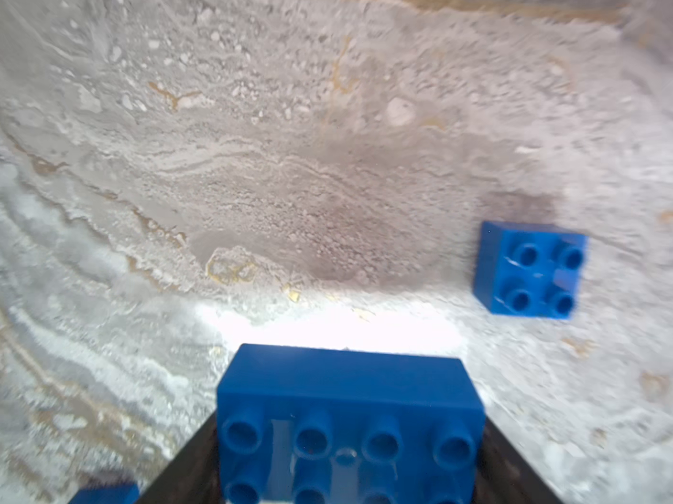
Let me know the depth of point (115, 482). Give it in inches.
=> 7 inches.
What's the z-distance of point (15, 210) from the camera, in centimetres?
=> 14 centimetres.
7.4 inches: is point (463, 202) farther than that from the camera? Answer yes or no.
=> No.
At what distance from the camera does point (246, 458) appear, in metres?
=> 0.08 metres.
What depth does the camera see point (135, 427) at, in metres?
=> 0.16 metres.
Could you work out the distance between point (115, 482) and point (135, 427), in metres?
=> 0.03 metres.
